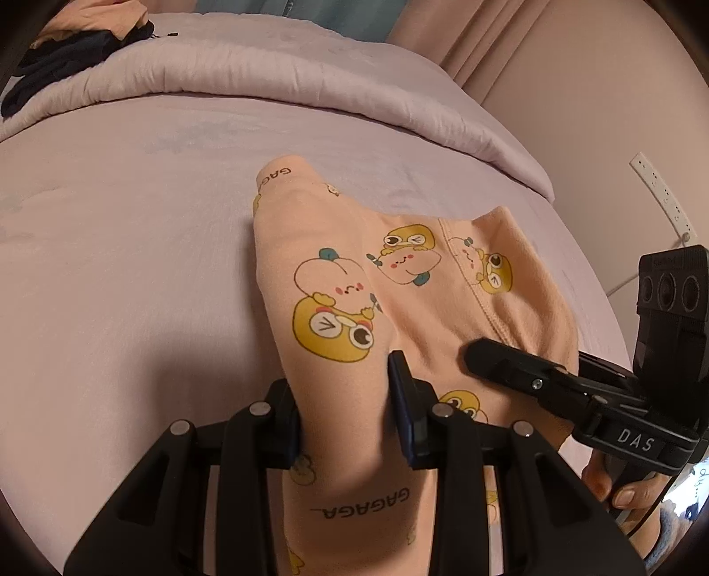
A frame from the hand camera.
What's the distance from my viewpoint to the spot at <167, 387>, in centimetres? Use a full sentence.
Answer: Relative to the camera, the spot at <167, 387> sits at a depth of 11.3 centimetres.
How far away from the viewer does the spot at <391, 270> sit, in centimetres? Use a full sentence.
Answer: Looking through the camera, the spot at <391, 270> is about 17.5 centimetres away.
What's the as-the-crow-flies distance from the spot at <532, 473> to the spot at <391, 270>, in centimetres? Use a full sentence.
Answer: The vector from the spot at <532, 473> to the spot at <391, 270> has a length of 14.3 centimetres.
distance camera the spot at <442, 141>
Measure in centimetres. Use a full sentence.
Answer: The spot at <442, 141> lies at roughly 46.0 centimetres from the camera.
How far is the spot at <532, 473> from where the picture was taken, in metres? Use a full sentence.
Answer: In camera coordinates, the spot at <532, 473> has a depth of 0.045 metres.
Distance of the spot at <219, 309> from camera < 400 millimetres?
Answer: yep
